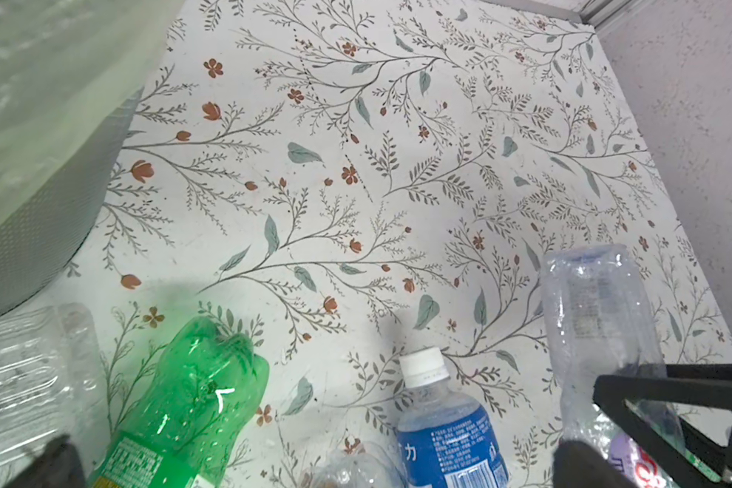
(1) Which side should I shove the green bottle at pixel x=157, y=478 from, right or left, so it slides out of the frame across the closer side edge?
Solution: Right
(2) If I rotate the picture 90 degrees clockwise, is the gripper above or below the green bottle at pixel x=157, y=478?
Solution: Below
